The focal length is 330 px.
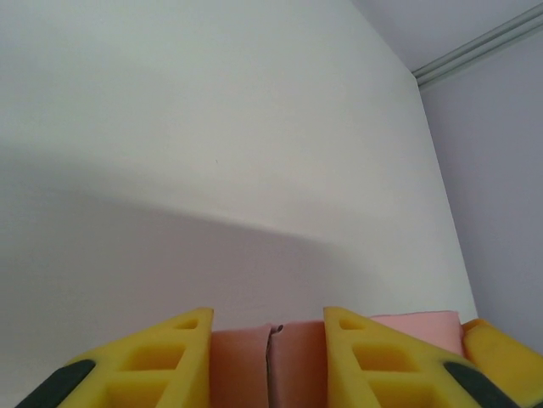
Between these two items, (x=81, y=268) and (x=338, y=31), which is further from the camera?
(x=338, y=31)

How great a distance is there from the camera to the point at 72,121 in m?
0.159

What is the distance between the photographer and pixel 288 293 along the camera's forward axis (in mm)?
236

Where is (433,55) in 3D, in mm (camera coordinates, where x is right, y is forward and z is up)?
(372, 741, 333)

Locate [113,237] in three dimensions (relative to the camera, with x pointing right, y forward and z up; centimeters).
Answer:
(-7.4, 15.8, -1.6)

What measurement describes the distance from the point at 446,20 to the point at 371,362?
0.780 meters

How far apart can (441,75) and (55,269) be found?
84.7 cm

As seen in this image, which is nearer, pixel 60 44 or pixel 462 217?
pixel 60 44

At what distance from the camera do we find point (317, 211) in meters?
0.293

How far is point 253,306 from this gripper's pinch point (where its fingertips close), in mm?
120

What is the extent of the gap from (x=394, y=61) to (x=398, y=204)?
1.109 feet

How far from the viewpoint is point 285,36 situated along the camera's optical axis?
34.0cm

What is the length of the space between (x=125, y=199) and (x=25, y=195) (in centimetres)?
4.2

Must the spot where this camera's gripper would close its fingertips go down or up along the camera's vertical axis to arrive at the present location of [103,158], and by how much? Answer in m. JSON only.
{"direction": "up", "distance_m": 0.057}

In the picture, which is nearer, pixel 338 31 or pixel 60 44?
pixel 60 44

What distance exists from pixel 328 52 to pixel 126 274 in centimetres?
36.5

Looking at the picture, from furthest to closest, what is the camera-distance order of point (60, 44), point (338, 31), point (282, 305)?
1. point (338, 31)
2. point (282, 305)
3. point (60, 44)

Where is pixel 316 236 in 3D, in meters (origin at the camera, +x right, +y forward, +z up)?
(0.040, 0.280, -0.027)

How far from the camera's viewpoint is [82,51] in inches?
6.80

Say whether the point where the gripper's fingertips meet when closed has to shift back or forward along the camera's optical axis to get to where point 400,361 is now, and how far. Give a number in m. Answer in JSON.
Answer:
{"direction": "back", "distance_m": 0.027}

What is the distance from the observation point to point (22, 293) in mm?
126

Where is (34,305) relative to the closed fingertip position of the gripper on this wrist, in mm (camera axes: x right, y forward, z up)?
(-93, 35, -5)

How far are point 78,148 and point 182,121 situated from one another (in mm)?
68

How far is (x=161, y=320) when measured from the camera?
16.3 centimetres

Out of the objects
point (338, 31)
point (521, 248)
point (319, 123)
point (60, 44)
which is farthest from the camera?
point (521, 248)

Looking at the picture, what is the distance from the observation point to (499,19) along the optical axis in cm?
65.1

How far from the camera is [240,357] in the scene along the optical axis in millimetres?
71
